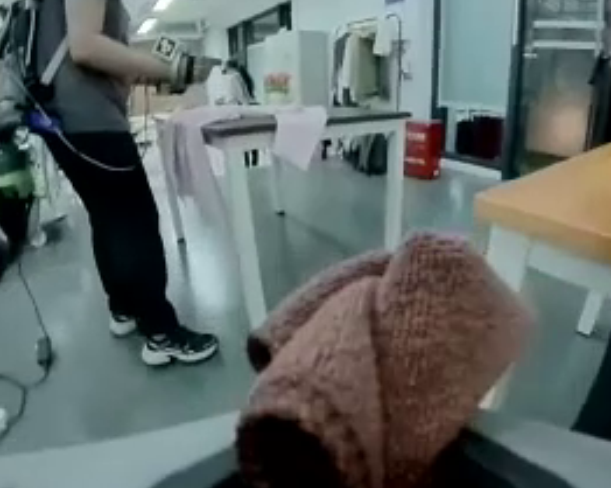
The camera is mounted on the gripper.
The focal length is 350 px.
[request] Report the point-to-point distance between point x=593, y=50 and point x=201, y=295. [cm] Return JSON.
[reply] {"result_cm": 293}
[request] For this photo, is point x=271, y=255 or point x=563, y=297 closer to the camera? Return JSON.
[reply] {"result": "point x=563, y=297"}
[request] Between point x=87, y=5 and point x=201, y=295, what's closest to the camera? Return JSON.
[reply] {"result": "point x=87, y=5"}
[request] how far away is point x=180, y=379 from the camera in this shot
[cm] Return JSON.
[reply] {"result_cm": 115}
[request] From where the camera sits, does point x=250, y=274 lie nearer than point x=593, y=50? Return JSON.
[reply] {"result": true}
